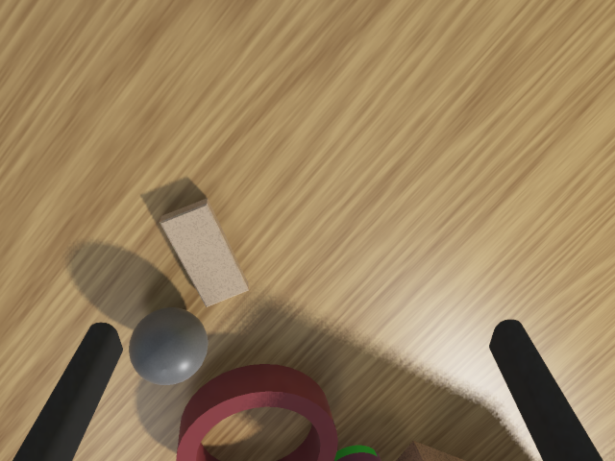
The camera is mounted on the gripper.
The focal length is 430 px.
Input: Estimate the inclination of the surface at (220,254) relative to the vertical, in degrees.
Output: 90
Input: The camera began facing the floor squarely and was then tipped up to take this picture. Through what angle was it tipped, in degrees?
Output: 24
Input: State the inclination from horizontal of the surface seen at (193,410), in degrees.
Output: 90
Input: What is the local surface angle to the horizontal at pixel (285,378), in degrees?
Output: 90
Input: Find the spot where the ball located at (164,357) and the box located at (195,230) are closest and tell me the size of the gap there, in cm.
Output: 0.7
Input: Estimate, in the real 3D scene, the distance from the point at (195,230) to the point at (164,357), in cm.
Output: 6.3
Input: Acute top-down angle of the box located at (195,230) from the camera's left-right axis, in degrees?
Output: 71
